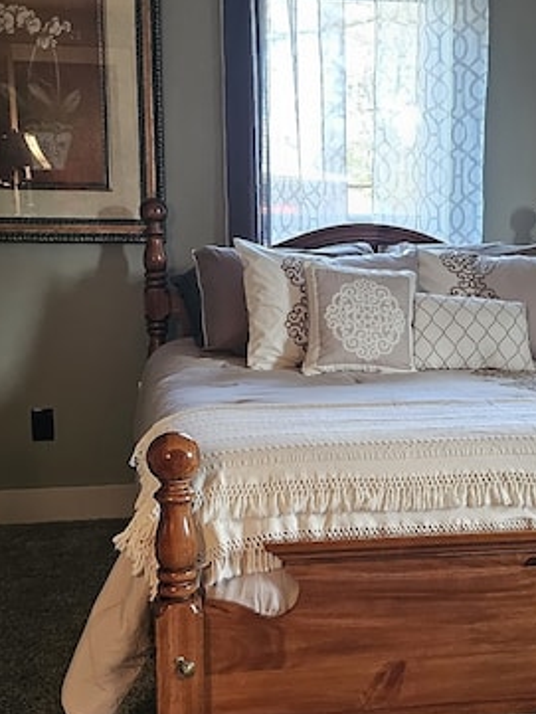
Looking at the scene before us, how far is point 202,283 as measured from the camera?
3685 mm

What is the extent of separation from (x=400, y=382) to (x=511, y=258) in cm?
91

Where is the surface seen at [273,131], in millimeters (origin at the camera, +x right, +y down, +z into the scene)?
(31, -869, 4123)

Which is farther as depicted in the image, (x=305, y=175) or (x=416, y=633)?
(x=305, y=175)

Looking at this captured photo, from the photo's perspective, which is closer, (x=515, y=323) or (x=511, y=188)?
(x=515, y=323)

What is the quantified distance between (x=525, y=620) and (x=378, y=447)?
474mm

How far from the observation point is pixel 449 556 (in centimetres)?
205

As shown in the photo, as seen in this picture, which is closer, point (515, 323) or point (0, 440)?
point (515, 323)

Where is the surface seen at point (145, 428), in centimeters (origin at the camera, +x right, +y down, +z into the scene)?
(-34, 20, 295)

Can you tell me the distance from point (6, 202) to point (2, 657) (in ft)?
6.17

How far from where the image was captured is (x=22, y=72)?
4.07m

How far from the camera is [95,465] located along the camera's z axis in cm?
427

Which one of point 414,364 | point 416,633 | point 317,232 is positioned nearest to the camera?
point 416,633

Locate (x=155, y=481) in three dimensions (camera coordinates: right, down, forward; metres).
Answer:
(-0.23, 0.26, 2.15)

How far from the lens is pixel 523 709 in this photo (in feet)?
6.93

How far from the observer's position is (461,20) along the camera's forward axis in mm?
4151

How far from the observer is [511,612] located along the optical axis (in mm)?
2082

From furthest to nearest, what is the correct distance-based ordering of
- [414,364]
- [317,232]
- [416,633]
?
[317,232] → [414,364] → [416,633]

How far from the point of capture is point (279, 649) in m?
2.03

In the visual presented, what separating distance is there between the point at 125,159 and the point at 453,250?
133 cm

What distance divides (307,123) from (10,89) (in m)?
1.11

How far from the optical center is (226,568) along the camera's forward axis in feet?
6.60

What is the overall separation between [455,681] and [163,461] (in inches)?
30.1
